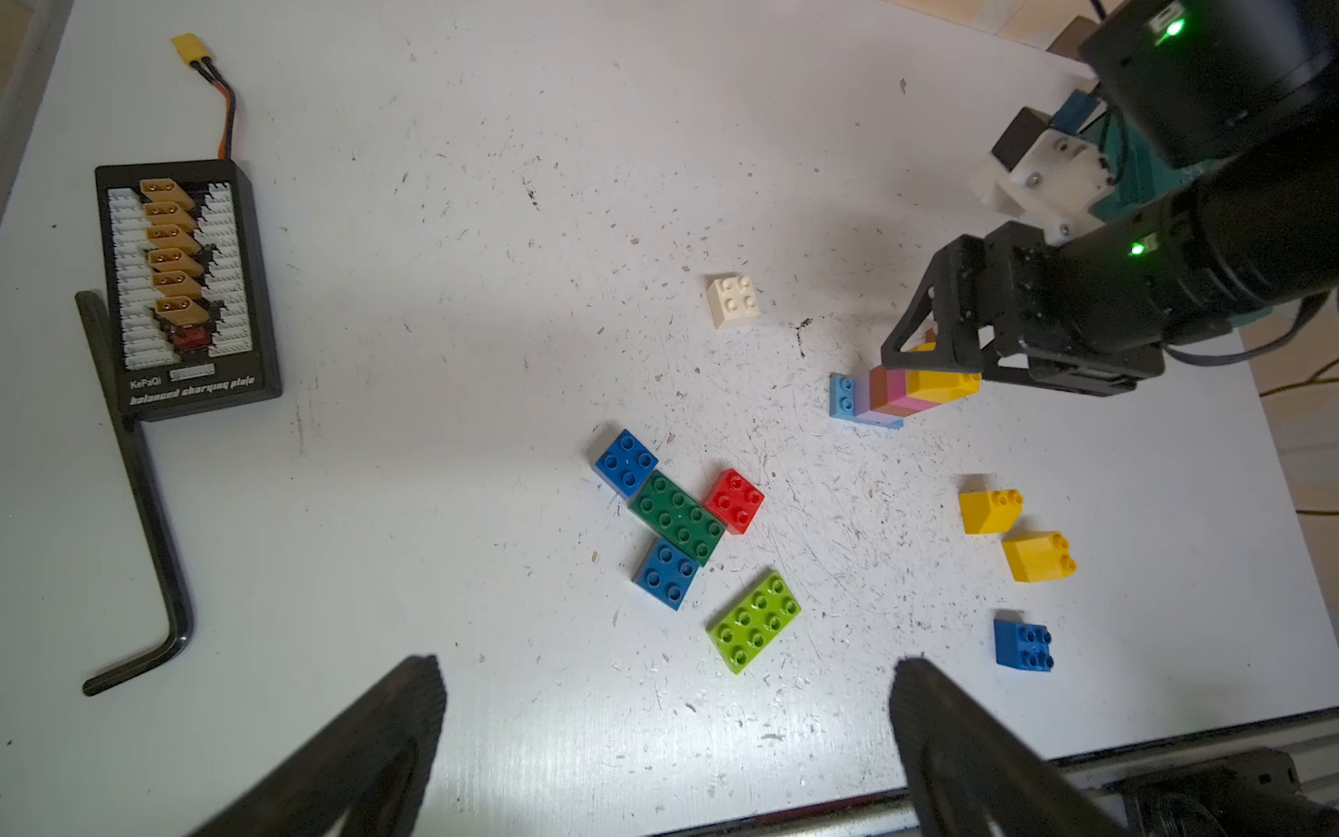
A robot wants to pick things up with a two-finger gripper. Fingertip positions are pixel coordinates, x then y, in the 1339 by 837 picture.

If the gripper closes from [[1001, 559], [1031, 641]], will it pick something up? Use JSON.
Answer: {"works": false, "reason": "misses"}

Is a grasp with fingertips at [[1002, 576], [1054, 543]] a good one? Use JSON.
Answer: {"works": true}

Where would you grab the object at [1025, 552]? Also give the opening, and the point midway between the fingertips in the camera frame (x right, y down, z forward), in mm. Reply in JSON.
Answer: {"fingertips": [[1011, 518], [1039, 597]], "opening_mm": 61, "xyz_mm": [298, 108, 385]}

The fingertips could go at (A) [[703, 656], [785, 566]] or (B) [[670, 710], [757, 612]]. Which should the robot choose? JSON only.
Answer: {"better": "A", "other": "finger_hits_object"}

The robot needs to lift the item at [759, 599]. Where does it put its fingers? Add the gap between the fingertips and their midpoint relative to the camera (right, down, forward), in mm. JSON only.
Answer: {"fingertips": [[730, 585], [775, 654]], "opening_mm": 54, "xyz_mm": [60, 131, 323]}

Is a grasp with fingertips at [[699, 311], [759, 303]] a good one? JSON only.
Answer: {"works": true}

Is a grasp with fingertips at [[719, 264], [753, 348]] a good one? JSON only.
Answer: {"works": true}

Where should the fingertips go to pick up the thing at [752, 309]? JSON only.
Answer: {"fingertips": [[718, 264], [742, 350]]}

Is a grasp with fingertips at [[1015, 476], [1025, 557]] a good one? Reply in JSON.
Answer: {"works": false, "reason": "misses"}

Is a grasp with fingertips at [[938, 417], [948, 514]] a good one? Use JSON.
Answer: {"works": false, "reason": "misses"}

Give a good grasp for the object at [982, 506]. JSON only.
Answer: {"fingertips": [[978, 473], [990, 555]]}

